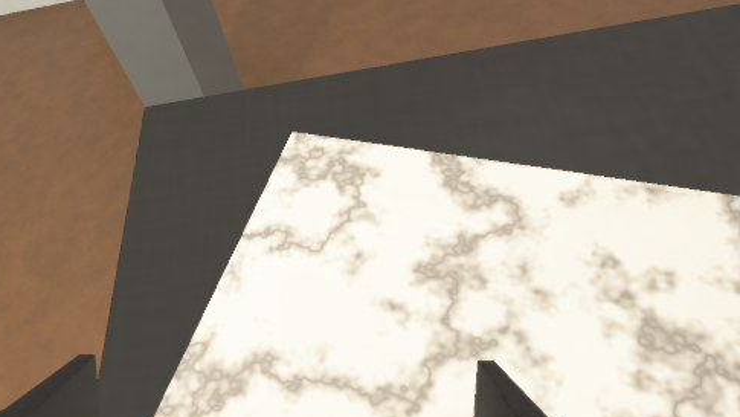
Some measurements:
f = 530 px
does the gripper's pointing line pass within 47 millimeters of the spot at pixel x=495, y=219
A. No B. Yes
A. No
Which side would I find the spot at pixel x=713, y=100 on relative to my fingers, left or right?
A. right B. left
A. right
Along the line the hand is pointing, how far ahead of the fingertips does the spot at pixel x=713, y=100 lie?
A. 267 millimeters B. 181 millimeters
B. 181 millimeters
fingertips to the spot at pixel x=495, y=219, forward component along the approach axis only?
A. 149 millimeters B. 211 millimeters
A. 149 millimeters
